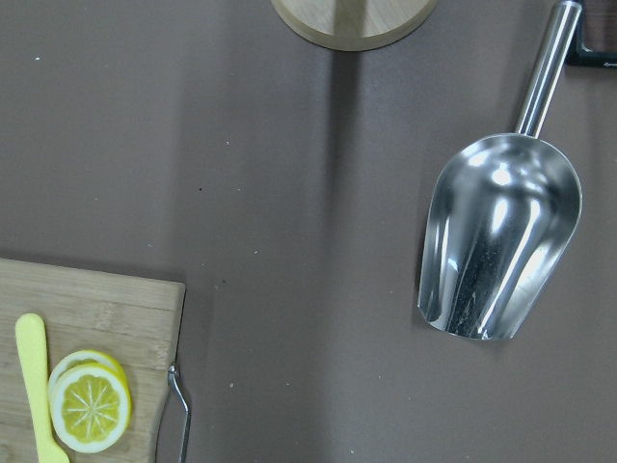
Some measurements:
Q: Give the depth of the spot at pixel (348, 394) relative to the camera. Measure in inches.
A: 13.3 in
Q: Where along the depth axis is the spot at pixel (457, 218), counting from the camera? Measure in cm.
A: 31.7 cm
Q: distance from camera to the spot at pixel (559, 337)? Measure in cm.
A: 33.2 cm
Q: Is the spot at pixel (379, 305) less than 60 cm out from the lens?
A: Yes
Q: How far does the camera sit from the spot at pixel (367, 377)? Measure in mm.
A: 338 mm
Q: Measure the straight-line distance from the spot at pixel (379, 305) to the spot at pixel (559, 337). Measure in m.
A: 0.135 m
